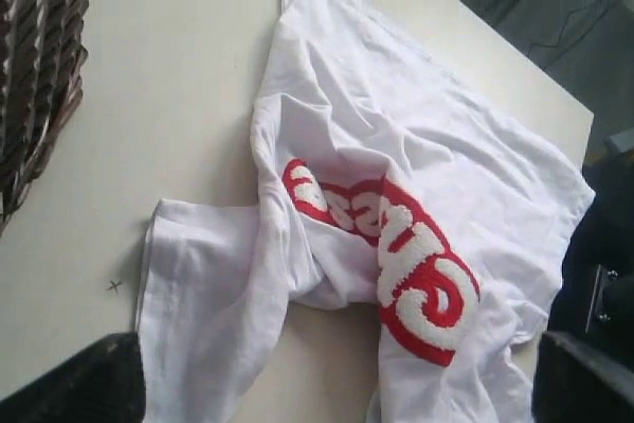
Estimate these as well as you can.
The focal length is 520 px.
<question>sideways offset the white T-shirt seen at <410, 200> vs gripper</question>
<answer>Right: 55 mm</answer>
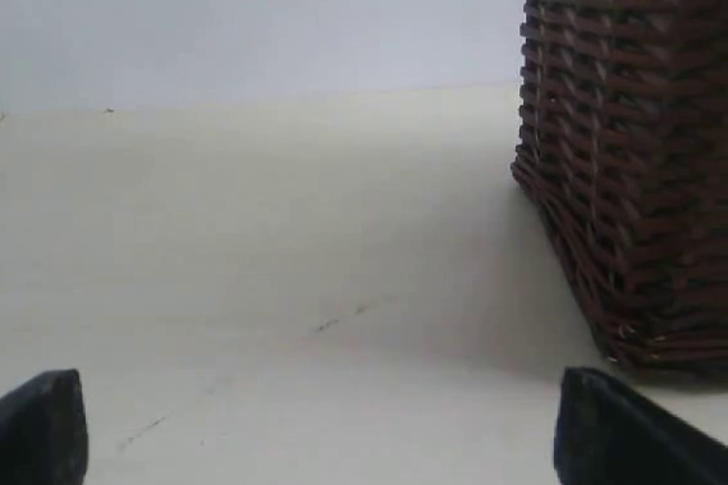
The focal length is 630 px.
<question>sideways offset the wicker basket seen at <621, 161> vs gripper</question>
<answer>Right: 147 mm</answer>
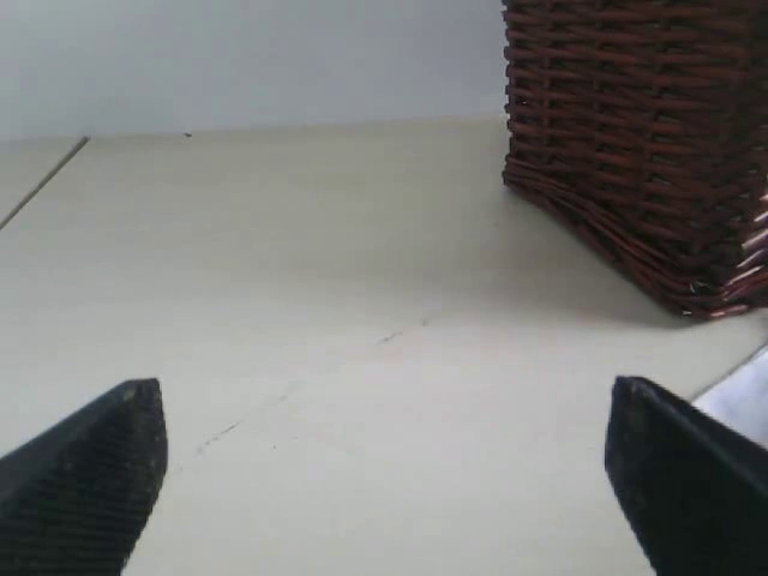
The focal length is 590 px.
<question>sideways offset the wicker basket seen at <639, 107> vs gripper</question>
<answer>Right: 166 mm</answer>
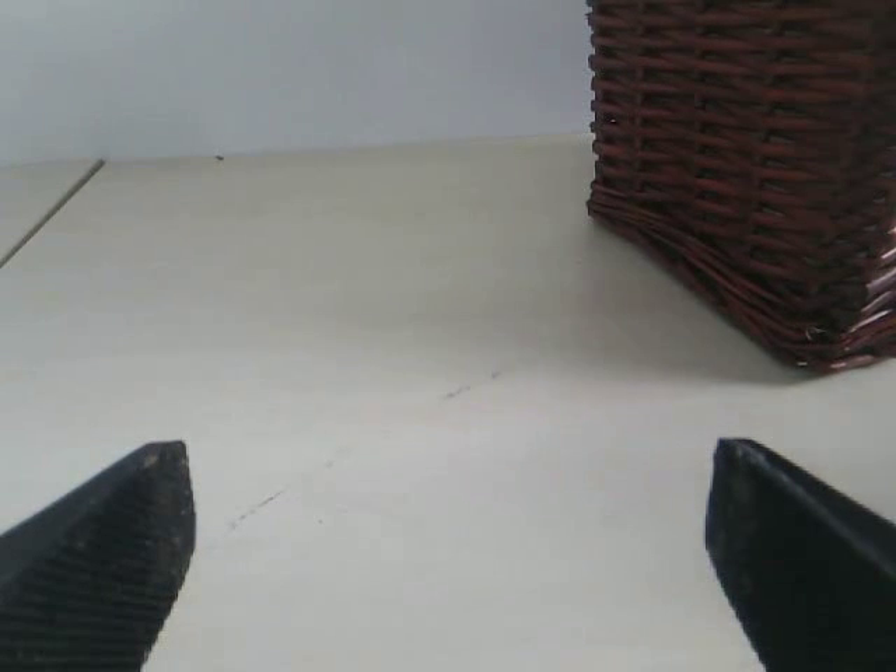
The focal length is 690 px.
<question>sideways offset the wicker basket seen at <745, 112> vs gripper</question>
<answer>Right: 164 mm</answer>
